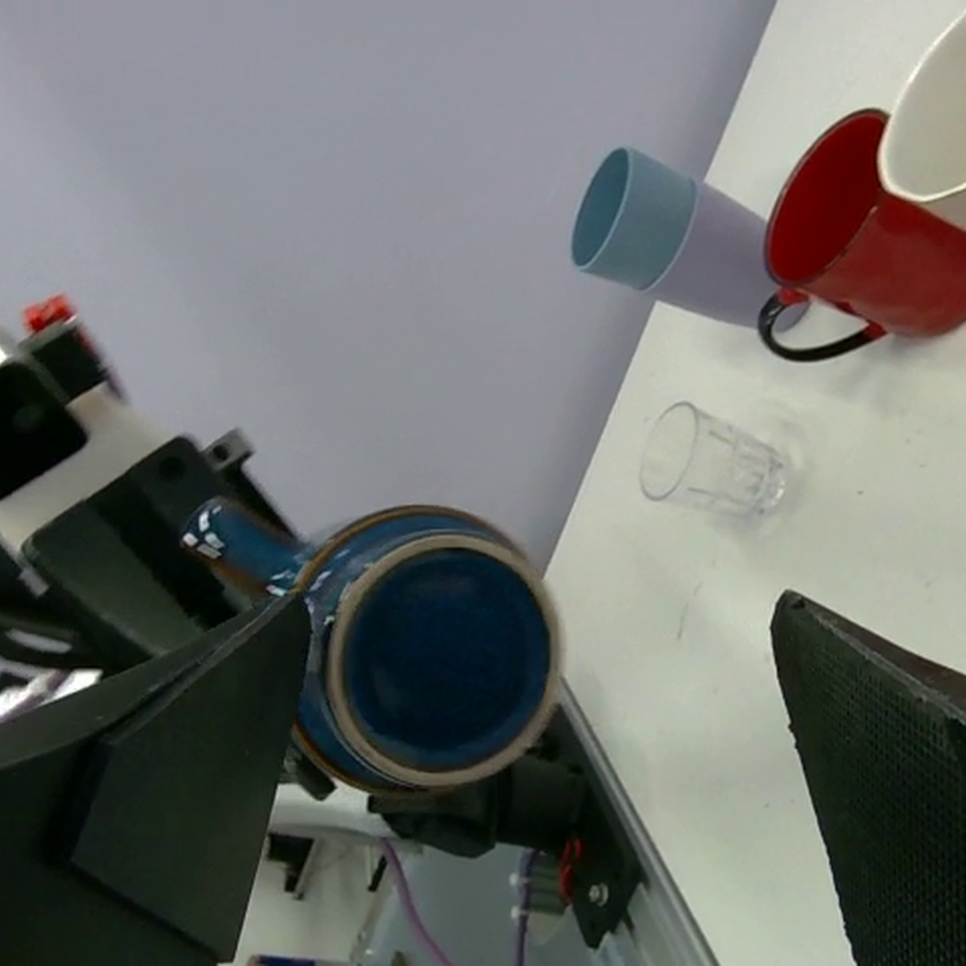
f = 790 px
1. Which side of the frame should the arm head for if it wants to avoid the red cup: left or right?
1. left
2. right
1
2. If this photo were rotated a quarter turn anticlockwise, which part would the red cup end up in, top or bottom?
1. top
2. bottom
1
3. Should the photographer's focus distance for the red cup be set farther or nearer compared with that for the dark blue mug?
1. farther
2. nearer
1
